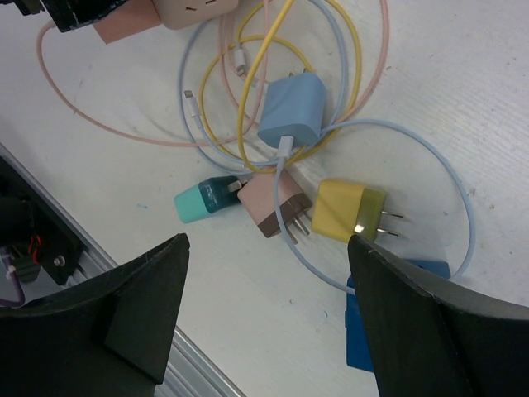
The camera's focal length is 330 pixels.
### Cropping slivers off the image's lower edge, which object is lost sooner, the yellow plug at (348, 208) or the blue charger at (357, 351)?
The blue charger.

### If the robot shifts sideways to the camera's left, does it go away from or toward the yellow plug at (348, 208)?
Away from.

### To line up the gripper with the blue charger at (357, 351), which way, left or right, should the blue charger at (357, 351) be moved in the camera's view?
Left.

